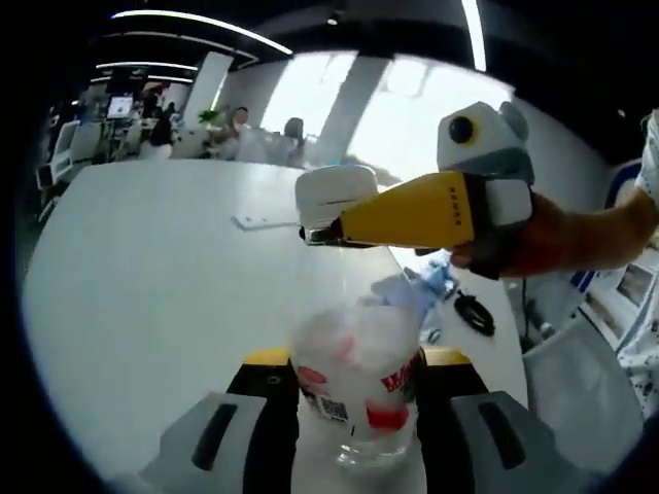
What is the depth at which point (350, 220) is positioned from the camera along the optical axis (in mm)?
64

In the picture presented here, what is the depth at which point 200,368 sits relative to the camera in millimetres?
131

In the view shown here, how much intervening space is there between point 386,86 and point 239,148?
7.424ft

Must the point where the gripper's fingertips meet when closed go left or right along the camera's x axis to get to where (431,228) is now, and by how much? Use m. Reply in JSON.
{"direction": "right", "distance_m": 0.029}

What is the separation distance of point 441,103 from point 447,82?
13.60 inches

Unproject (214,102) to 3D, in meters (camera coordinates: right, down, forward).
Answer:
(-3.228, -3.558, 3.452)

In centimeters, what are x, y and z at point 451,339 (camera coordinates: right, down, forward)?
(16.0, 13.8, 30.5)

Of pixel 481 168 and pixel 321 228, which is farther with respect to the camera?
pixel 481 168

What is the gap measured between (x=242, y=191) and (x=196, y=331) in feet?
1.466

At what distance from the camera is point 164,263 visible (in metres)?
0.201

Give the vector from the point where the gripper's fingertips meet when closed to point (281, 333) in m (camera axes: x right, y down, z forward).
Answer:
(-0.070, 0.033, 0.083)

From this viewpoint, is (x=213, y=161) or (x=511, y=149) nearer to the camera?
(x=511, y=149)

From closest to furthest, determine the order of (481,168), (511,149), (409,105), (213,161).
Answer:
1. (511,149)
2. (481,168)
3. (213,161)
4. (409,105)

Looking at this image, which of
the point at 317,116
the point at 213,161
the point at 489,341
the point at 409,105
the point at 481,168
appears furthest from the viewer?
the point at 317,116

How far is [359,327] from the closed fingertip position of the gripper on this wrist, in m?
0.054

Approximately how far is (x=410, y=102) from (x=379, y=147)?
768 mm

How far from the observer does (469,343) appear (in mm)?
311

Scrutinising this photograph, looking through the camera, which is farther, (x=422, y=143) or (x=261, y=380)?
(x=422, y=143)

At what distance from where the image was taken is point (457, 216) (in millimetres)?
68

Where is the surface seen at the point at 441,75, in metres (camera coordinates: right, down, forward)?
(1.146, -2.269, 1.917)

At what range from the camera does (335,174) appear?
0.246 feet

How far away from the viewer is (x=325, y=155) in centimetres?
198.0

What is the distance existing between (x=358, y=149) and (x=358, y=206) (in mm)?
3016

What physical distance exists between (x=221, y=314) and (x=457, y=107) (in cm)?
288.9

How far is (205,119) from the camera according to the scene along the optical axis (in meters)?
2.219

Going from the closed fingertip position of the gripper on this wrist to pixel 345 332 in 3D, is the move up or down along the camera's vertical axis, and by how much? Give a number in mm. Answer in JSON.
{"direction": "up", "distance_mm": 22}

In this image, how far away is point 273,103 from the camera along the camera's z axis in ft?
10.779
